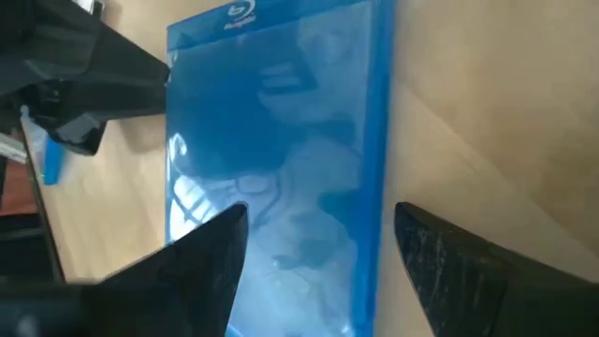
Q1. my fingertips and the blue jewel case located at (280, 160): how far apart in millimeters? Digits only.
A1. 31

